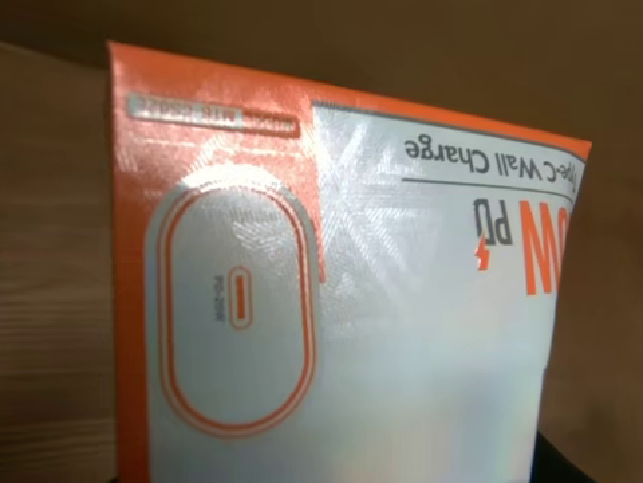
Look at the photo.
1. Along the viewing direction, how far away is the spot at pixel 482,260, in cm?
7
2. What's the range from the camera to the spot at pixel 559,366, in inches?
24
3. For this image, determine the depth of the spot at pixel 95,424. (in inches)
16
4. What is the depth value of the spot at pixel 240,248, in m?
0.06
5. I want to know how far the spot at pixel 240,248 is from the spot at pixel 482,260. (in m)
0.04
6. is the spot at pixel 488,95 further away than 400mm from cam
yes
